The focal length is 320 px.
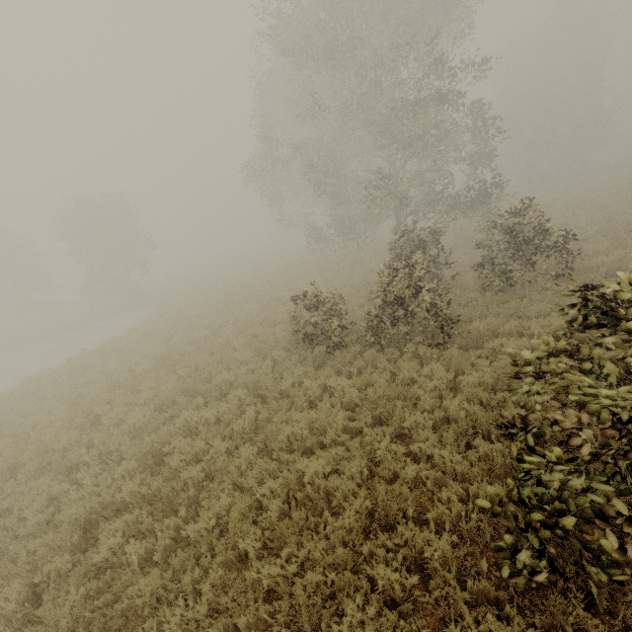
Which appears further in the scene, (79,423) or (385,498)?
(79,423)

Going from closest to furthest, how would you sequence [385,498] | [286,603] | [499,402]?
[286,603], [385,498], [499,402]

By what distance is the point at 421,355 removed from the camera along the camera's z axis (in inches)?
357

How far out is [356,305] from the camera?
14.1 meters

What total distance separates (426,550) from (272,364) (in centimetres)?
770

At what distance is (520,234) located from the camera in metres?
10.5

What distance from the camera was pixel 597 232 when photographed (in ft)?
49.3

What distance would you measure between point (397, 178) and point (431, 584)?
21.3 metres

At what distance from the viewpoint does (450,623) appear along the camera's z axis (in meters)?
3.43

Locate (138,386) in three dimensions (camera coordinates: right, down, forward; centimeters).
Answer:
(-688, 274, 1227)

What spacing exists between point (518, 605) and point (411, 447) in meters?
2.41

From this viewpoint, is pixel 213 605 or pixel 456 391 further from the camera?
pixel 456 391

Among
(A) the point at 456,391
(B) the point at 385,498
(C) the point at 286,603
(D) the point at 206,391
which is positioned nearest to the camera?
(C) the point at 286,603

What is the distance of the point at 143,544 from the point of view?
17.7 feet

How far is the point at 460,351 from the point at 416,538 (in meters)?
4.68

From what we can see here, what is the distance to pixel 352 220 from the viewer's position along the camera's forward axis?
1001 inches

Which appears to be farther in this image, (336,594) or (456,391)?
(456,391)

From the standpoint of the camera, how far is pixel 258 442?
6.69 meters

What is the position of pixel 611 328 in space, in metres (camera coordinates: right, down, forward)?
(3.30, 0.14, 3.52)

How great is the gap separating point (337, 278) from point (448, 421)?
42.6 feet

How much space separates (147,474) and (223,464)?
232cm
